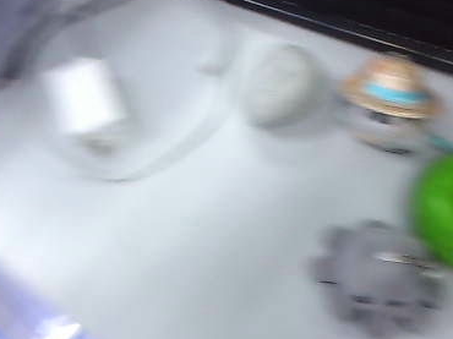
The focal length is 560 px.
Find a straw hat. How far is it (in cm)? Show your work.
Position in the image: (387, 85)
Edge pixels: (352, 74), (436, 95)
Span in the image = √((436 - 352)² + (95 - 74)²) = 87 px
Real span ≈ 6.3 cm
Distance = focal length × real span / span in the image = 560 × 6.3 / 87 = 40.6 cm
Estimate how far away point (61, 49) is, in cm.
52.9
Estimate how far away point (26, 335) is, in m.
0.417
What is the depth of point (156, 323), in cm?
41.0
